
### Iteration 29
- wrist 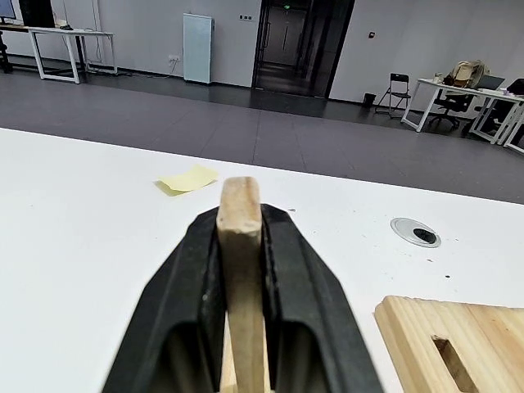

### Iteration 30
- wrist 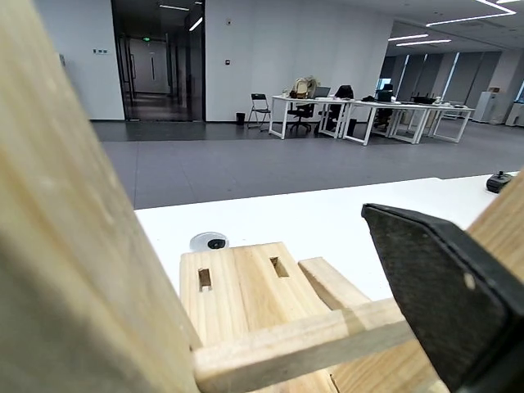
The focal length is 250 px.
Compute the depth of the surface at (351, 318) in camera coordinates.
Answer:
From where the picture was taken, the surface at (351, 318) is about 3.8 in away.
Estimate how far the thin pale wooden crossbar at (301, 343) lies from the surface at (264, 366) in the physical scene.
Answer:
Straight-line distance, the surface at (264, 366) to the thin pale wooden crossbar at (301, 343): 0.6 in.
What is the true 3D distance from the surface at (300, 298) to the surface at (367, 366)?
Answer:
Measured in 3D, the distance from the surface at (300, 298) to the surface at (367, 366) is 2.3 in.
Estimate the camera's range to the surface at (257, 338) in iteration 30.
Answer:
From where the picture was taken, the surface at (257, 338) in iteration 30 is about 3.4 in away.
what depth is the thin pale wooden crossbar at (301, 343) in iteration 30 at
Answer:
Looking through the camera, the thin pale wooden crossbar at (301, 343) in iteration 30 is about 3.4 in away.
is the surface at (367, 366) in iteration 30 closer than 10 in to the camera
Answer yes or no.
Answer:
yes
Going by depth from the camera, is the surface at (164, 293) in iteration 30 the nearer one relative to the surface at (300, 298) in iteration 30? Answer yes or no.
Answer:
yes
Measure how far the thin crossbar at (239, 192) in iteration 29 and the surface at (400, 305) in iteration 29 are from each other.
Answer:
The direct distance between the thin crossbar at (239, 192) in iteration 29 and the surface at (400, 305) in iteration 29 works out to 7.2 in.
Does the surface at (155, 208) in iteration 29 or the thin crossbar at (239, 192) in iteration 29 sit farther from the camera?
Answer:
When the surface at (155, 208) in iteration 29 and the thin crossbar at (239, 192) in iteration 29 are compared by camera distance, the farther is the surface at (155, 208) in iteration 29.
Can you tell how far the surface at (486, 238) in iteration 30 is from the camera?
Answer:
From where the picture was taken, the surface at (486, 238) in iteration 30 is about 4.3 in away.
